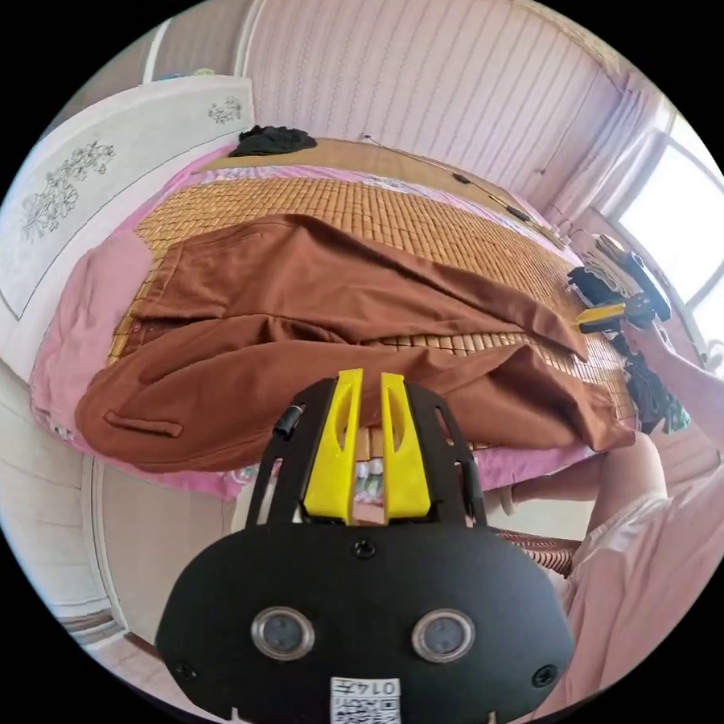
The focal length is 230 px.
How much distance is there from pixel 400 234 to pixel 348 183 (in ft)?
1.27

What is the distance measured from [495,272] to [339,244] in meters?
0.45

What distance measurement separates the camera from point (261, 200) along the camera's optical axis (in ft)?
1.76

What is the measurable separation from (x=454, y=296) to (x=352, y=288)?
0.694 ft

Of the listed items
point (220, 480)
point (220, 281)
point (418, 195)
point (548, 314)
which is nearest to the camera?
point (220, 480)

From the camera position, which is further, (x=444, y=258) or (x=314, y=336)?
(x=444, y=258)

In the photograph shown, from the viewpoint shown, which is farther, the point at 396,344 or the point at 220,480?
the point at 396,344

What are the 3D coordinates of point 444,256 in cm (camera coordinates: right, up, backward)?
(21.3, 27.9, -53.2)

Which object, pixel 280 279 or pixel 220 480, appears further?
pixel 280 279

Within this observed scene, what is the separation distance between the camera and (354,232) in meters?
0.50

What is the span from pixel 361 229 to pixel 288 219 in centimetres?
18.2

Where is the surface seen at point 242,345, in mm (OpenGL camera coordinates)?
(-158, 23, -276)

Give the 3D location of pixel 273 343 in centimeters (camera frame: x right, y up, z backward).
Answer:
(-10.9, 2.4, -26.6)

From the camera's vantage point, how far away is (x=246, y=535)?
4.5 cm

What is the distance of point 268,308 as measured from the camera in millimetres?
307

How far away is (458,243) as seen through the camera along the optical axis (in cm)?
59.2

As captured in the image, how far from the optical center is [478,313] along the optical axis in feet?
1.39

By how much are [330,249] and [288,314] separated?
0.20m

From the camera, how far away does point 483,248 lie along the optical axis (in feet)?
2.03

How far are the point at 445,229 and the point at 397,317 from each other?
477mm

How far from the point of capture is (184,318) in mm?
275

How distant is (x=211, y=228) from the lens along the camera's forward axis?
441 millimetres

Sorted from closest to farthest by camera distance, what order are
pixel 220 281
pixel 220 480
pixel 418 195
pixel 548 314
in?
pixel 220 480 → pixel 220 281 → pixel 548 314 → pixel 418 195
